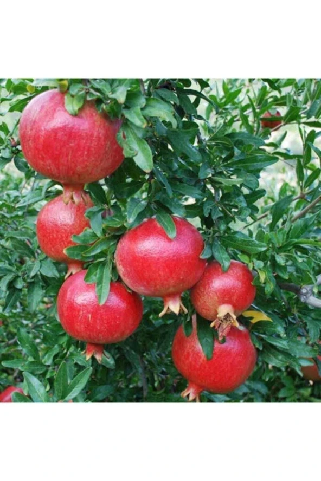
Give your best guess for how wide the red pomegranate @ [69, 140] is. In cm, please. 9.4 cm
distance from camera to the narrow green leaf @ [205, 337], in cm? 82.6 cm
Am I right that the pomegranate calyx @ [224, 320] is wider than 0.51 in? Yep
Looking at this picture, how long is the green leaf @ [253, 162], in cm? 5.6 cm
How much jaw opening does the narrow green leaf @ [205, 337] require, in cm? 1.6 cm
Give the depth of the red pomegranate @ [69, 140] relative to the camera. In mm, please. 699 mm
